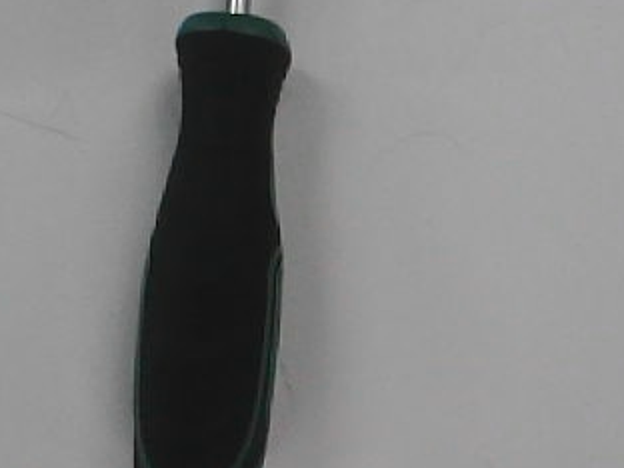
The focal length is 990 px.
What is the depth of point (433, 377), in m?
0.223
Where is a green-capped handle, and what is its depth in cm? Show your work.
Pixel: (213, 277)
Endpoints: (146, 269), (279, 280)
Apparent size = sqrt((279 - 146)^2 + (280 - 269)^2) = 133 px
True size ≈ 3.0 cm
Distance from the camera = focal length * true size / apparent size = 990 * 3.0 / 133 = 22.3 cm
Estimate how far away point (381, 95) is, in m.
0.229
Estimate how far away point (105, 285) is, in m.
0.224
